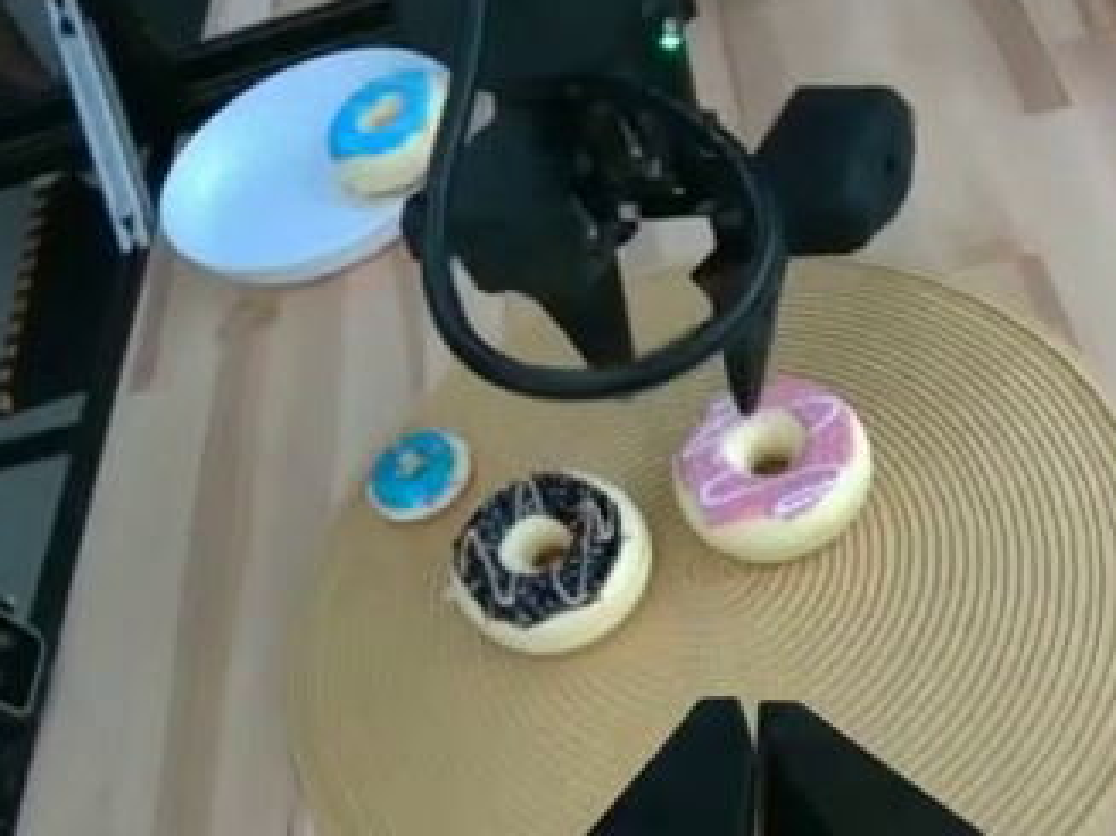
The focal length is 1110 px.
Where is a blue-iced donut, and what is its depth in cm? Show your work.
Pixel: (421, 469)
Edges: (370, 476), (469, 476)
Size in the image = 469 − 370 = 99 px
True size ≈ 4.8 cm
Depth = focal length × true size ÷ size in the image = 1110 × 4.8 ÷ 99 = 53.8 cm
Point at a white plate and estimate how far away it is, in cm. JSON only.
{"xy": [264, 216], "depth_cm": 65.7}
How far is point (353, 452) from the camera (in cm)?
55.2
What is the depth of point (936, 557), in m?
0.441
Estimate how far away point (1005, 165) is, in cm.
55.1
